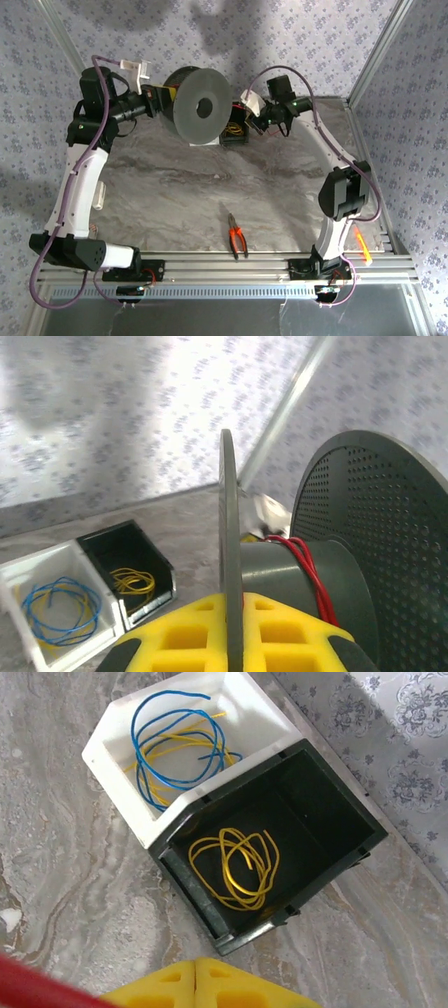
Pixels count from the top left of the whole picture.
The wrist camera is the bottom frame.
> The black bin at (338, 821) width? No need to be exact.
12 centimeters
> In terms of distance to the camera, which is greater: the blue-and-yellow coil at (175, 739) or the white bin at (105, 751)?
the blue-and-yellow coil
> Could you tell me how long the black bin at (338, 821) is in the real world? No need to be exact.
18 centimeters
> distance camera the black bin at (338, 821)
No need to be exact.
31 centimeters
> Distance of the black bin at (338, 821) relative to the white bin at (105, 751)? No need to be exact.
24 centimeters
